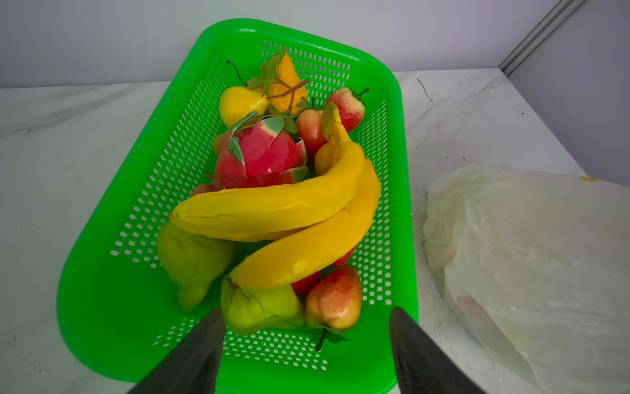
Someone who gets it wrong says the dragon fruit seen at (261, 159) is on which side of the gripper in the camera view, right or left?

right

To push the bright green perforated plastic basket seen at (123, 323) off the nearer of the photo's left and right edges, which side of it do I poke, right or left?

right

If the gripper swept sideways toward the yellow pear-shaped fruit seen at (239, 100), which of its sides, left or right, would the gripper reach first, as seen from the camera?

right

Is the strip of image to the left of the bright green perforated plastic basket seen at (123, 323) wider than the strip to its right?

no

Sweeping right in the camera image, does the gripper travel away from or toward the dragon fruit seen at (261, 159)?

away from

